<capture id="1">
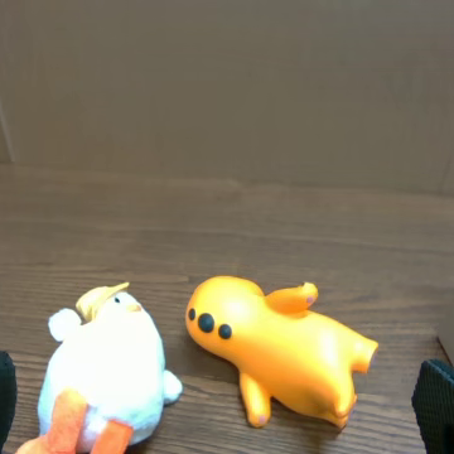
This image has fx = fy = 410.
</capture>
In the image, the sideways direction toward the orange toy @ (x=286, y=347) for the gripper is right.
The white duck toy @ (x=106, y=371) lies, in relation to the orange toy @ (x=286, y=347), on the left side of it in the image.
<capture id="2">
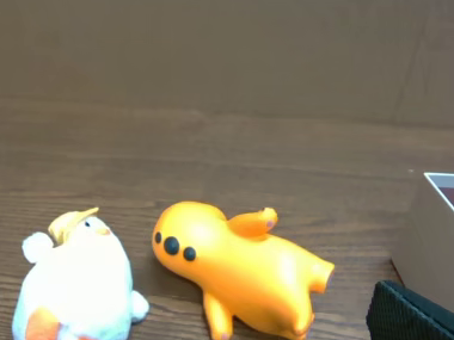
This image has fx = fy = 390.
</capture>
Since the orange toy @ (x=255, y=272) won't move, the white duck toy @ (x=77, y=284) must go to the right in the image to meet it.
